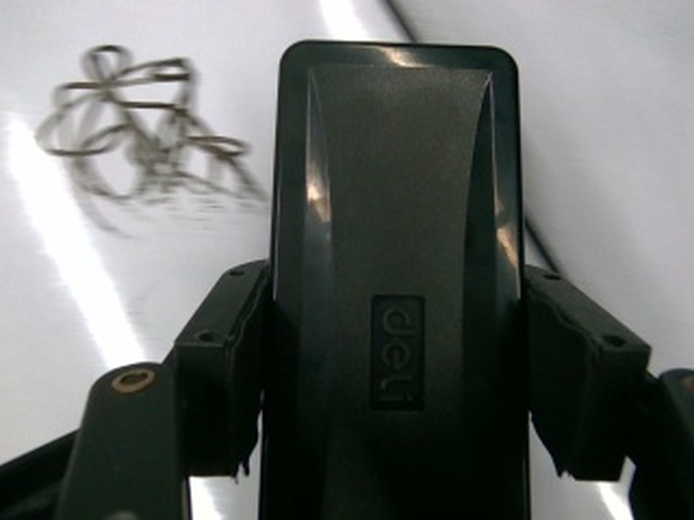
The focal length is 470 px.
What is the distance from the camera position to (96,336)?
11.3 centimetres

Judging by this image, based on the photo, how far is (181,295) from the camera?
11.5 centimetres

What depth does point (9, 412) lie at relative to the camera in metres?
0.110

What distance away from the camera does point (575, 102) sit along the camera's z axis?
0.133m

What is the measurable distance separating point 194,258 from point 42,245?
38 mm

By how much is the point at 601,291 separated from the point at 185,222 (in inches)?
4.33

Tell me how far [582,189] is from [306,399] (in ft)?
0.321

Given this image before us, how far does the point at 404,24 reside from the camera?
129 mm

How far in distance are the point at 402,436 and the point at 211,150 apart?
3.33 inches

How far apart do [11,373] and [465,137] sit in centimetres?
11.6

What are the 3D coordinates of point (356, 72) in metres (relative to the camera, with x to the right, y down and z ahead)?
(0.002, -0.033, 0.084)

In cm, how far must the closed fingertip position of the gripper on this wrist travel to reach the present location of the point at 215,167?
5.1

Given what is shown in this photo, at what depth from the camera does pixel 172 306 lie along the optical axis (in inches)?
4.52

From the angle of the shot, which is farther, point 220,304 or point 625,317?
point 625,317

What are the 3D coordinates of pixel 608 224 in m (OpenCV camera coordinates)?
(0.071, -0.010, 0.128)

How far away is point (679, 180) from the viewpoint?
13.1 cm

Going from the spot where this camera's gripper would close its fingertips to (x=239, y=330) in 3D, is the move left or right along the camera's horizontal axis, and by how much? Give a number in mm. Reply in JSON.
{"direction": "left", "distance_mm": 22}

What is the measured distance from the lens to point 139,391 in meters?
0.057

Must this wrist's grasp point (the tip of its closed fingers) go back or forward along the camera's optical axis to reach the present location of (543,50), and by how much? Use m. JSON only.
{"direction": "forward", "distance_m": 0.022}

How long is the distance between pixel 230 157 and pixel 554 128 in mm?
88

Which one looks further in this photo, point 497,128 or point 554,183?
point 554,183

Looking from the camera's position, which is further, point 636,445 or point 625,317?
point 625,317

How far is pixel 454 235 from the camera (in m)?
0.080

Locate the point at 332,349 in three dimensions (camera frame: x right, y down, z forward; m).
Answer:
(-0.002, 0.015, 0.076)

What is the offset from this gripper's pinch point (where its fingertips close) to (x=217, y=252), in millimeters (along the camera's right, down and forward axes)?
(-39, -8, 5)
